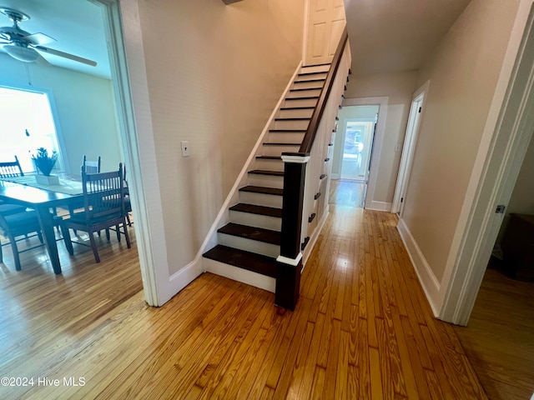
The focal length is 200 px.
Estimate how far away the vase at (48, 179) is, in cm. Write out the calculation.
Endpoints: (35, 179), (59, 180)
Real size ~ 30.5 cm
Size in pixels = sqrt((59 - 35)**2 + (180 - 179)**2) = 24 px
Depth = focal length * real size / size in pixels = 200 * 30.5 / 24 = 254.2 cm
